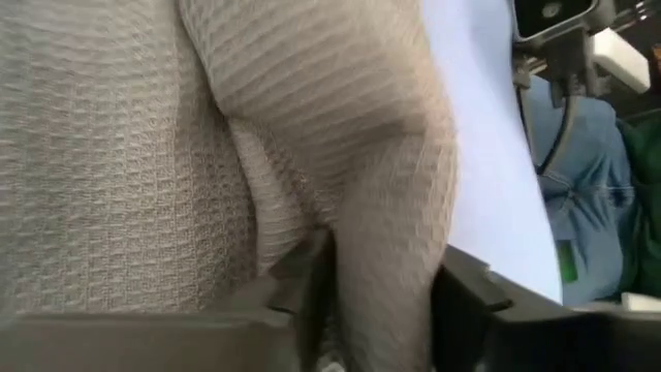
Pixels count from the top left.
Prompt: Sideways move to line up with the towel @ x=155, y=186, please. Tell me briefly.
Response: Best guess: 5.7 centimetres to the left.

